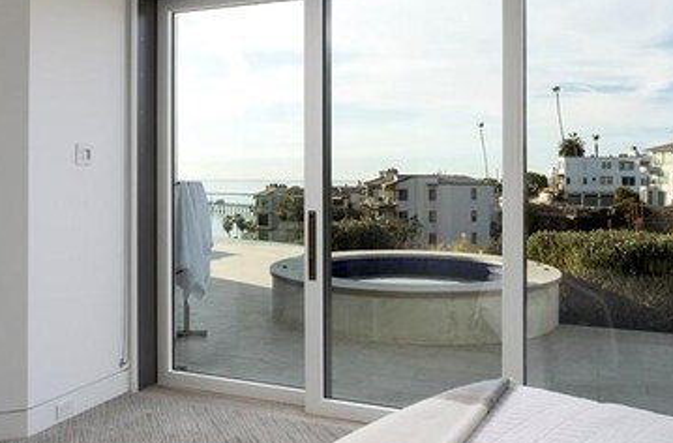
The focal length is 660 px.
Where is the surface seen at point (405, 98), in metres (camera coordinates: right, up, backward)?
(0.36, 0.64, -3.39)

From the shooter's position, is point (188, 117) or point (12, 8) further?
point (188, 117)

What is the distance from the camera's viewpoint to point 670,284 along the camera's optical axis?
2910mm

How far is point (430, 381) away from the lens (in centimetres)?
346

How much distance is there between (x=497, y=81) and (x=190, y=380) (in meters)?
2.51

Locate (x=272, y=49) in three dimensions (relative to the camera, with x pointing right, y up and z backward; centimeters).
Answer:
(-37, 100, -377)

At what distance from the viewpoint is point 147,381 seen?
4121 mm

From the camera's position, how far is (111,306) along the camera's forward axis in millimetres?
3916

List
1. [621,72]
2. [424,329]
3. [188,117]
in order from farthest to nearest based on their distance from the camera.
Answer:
[188,117]
[424,329]
[621,72]

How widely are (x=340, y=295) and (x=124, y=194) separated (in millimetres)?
1455

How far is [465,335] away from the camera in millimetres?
3350

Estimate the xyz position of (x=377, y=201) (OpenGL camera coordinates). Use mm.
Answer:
(222, 108, -3501)

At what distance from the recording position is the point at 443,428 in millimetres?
1765

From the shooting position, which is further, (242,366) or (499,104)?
(242,366)

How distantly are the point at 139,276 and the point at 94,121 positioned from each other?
97 cm

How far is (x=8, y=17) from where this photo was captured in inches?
127

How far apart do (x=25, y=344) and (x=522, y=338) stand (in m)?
2.44

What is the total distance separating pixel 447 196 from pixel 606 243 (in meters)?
0.78

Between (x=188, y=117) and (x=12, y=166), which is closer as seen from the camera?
(x=12, y=166)

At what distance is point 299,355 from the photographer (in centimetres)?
382

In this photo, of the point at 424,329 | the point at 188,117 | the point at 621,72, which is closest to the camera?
the point at 621,72

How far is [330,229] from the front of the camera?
3.61 meters

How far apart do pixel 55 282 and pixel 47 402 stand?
0.61m
